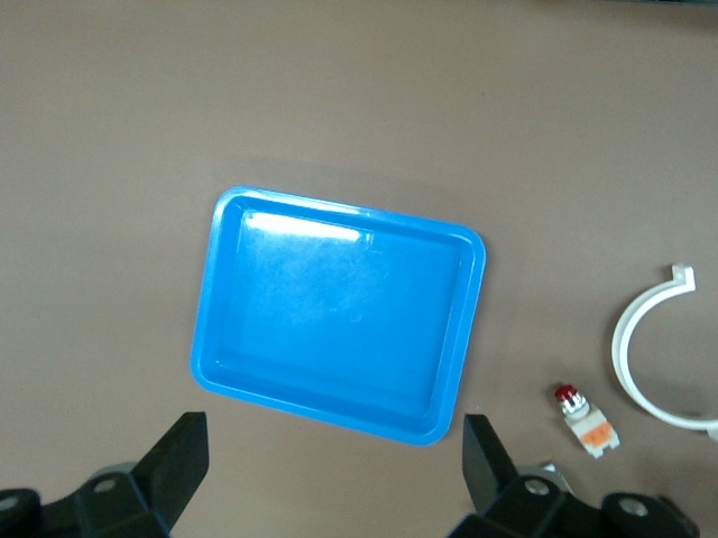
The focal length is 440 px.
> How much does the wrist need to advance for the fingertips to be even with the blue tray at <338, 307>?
385 millimetres along the approach axis.
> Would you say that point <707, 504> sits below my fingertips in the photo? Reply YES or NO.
YES.
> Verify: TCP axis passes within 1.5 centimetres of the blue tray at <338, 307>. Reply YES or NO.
NO
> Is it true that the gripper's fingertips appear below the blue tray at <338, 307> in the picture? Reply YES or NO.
YES.
